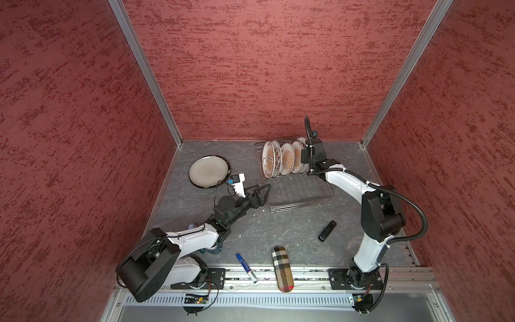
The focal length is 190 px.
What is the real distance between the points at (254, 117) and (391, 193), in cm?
81.2
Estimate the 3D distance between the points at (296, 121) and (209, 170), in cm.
58.3
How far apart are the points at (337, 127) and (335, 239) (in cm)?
66.7
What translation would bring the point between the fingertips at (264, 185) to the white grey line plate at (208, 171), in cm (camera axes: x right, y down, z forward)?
-30.7, -4.1, 26.6
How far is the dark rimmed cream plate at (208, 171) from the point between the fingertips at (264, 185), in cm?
40.7
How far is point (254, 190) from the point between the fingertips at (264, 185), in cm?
10.3
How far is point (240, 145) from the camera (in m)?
1.236
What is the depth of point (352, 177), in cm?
59.9
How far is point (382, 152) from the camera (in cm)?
111.9
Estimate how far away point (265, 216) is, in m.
0.925
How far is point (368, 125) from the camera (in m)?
1.205
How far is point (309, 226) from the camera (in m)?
0.897
